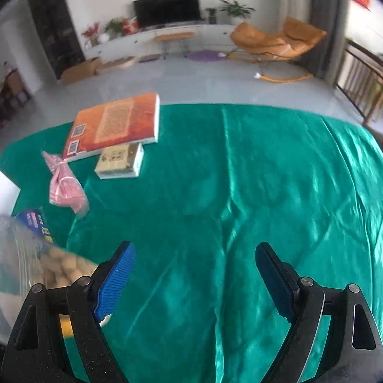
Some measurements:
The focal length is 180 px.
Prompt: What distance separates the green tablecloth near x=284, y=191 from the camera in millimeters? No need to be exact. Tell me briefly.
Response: About 243 mm from the camera.

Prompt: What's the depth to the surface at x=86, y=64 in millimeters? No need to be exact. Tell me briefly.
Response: Roughly 1843 mm.

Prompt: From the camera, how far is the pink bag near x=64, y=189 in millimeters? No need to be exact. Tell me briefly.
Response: The depth is 227 mm.

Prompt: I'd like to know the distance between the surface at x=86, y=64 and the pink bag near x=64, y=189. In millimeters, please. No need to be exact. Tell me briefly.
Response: roughly 2807 mm

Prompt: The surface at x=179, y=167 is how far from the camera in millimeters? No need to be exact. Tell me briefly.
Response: Looks like 282 mm.

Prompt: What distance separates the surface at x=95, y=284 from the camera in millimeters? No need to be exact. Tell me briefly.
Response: 66 mm.

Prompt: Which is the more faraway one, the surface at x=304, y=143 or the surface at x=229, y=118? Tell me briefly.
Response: The surface at x=229, y=118 is deeper.

